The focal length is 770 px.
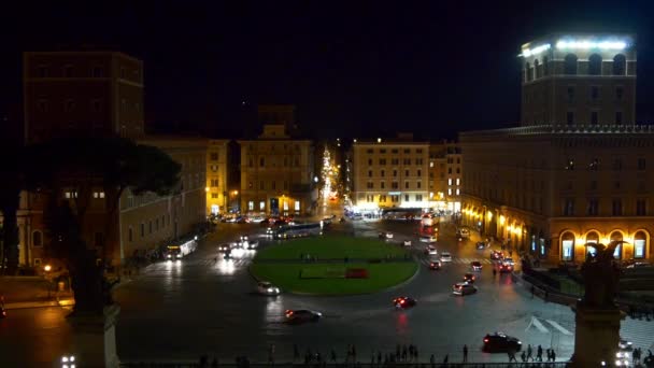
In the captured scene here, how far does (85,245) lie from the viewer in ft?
75.2

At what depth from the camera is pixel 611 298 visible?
2220cm

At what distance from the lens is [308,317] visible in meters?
35.8

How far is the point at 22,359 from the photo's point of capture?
29.2 metres

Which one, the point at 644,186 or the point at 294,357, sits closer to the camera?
the point at 294,357

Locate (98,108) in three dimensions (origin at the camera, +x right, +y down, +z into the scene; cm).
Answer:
(-1566, -520, 5253)

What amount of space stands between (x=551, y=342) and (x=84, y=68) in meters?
35.9

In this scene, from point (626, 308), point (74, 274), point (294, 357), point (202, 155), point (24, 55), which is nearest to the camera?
point (74, 274)

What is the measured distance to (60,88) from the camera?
171 ft

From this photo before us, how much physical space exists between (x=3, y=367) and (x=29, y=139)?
26.2 metres

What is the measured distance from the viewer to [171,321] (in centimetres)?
3588

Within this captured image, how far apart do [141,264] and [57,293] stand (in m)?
10.4

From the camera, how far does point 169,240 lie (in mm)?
63031

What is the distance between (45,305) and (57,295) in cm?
165

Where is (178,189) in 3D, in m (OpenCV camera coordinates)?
(-12.99, 0.52, 66.88)

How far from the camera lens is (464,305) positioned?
131ft

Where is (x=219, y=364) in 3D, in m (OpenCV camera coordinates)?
(-3.80, 6.40, 27.25)

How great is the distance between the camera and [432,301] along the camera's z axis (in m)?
40.6

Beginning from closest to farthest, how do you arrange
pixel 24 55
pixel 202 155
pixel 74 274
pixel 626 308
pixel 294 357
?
pixel 74 274, pixel 294 357, pixel 626 308, pixel 24 55, pixel 202 155

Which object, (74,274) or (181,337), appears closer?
(74,274)

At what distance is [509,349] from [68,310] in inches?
835

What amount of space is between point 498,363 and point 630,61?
132ft

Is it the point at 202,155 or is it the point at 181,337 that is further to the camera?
the point at 202,155
